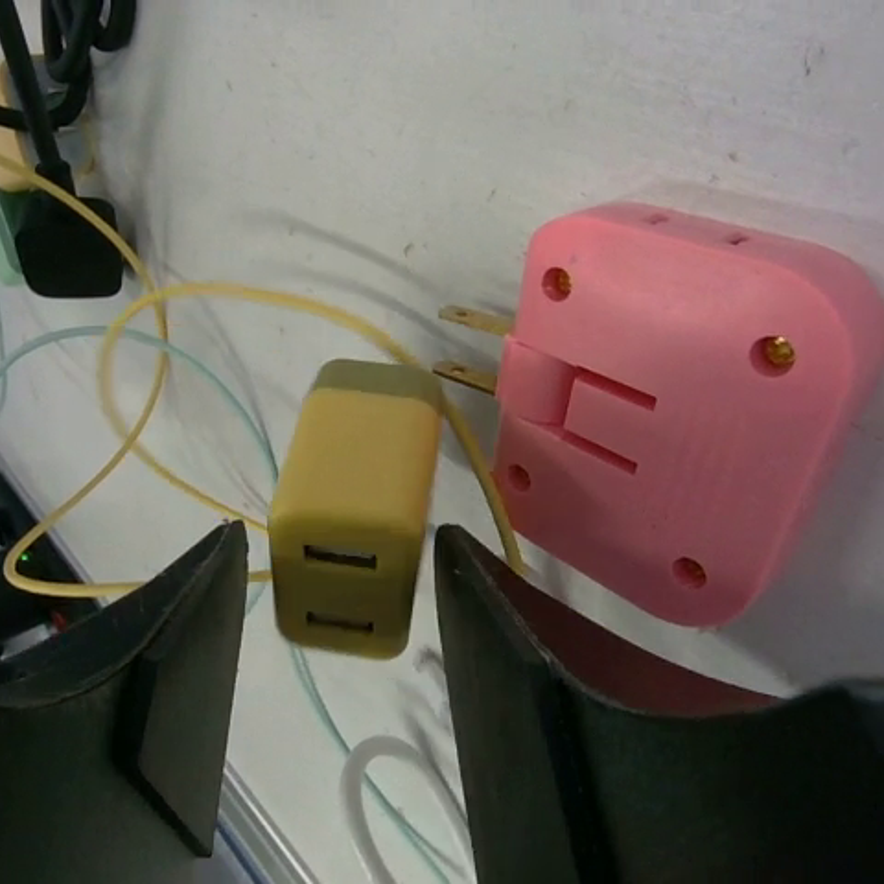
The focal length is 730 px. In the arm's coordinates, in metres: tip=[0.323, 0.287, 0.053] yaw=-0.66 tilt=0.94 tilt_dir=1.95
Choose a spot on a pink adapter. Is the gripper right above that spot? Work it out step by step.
Pink adapter: pixel (693, 360)
Where the gripper would land: (339, 540)
Offset right in the picture ≈ 0.051 m
Offset up in the picture ≈ 0.046 m
Picture right, in the arm's axes = (cos(yaw), sin(yaw)) = (cos(-0.66), sin(-0.66)) = (0.790, -0.613)
Picture up, in the arm's axes = (-sin(yaw), cos(yaw)) = (0.613, 0.790)
Move = offset right × picture right + offset up × picture up = 0.051 × (0.790, -0.613) + 0.046 × (0.613, 0.790) = (0.068, 0.005) m
New position = tip + move = (0.323, 0.287) + (0.068, 0.005) = (0.391, 0.292) m
Distance to move = √(0.068² + 0.005²) = 0.068 m
Lined up (within 0.02 m)? 0.068 ≥ 0.02, so no
